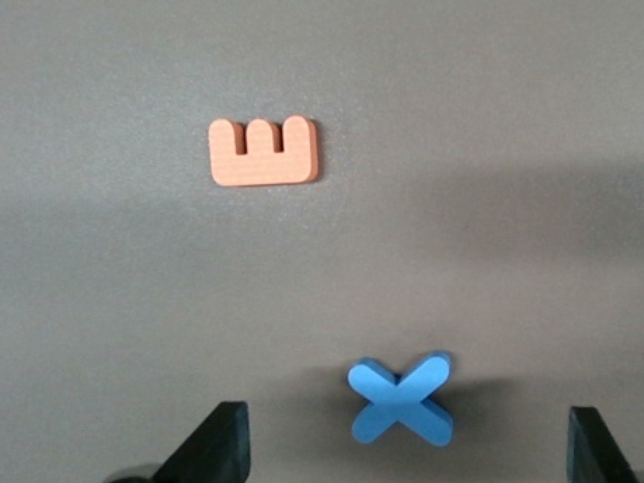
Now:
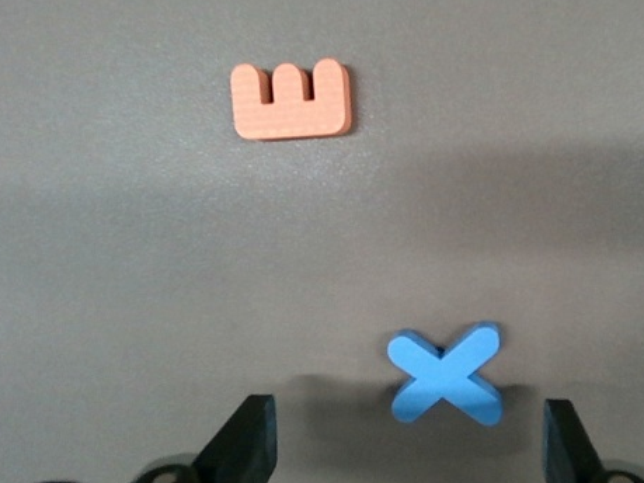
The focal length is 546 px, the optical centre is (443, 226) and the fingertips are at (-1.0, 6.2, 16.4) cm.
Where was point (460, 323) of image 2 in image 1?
[417, 352]
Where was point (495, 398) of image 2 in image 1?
[447, 421]
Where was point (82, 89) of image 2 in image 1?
[72, 136]
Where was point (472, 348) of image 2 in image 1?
[426, 375]
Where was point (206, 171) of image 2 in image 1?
[186, 213]
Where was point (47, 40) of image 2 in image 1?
[41, 92]
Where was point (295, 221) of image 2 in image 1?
[266, 258]
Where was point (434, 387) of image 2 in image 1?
[390, 411]
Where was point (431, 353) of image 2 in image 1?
[388, 380]
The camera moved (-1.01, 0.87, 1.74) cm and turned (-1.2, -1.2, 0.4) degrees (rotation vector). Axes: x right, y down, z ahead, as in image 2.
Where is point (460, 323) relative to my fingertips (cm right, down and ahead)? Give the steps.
In image 1: (417, 352)
Lens distortion: small
Corrected for the turn = (417, 352) rotated by (1.2, 1.2, -0.4) degrees = (429, 340)
Disparity in x = 429 - 460 = -31 px
Pixels from centre = 429 - 443 = -14 px
Depth = (focal length * move right - pixels from centre * move ahead) / disparity = (546 * (-1.01) - (-14) * 1.74) / (-31) = (-551.46 - (-24.36)) / (-31) = -527.1 / (-31) = 17.0 cm
Right of the camera = (x - centre x) * depth / focal length = (460 - 443) * 17.0 / 546 = 0.5 cm
Down from the camera = (y - centre y) * depth / focal length = (323 - 226) * 17.0 / 546 = 3.0 cm
Offset = (right, down, depth) - fingertips = (0.5, 3.0, 17.0) - (-1.0, 6.2, 16.4) = (1.5, -3.2, 0.6) cm
If I closed now, would that point be between the fingertips? no
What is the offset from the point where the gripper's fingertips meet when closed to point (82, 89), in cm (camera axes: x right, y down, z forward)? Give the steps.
In image 1: (72, 136)
Lens distortion: small
Corrected for the turn = (72, 136) rotated by (1.2, 1.2, -0.4) degrees = (87, 128)
Disparity in y = 128 - 89 = 39 px
Pixels from centre = 128 - 226 = -98 px
Depth = (focal length * move down - pixels from centre * move ahead) / disparity = (546 * 0.87 - (-98) * 1.74) / 39 = (475.02 - (-170.52)) / 39 = 645.54 / 39 = 16.6 cm
Right of the camera = (x - centre x) * depth / focal length = (82 - 443) * 16.6 / 546 = -11.0 cm
Down from the camera = (y - centre y) * depth / focal length = (89 - 226) * 16.6 / 546 = -4.2 cm
Offset = (right, down, depth) - fingertips = (-11.0, -4.2, 16.6) - (-1.0, 6.2, 16.4) = (-10.0, -10.4, 0.2) cm
If I closed now, would that point be between the fingertips? no
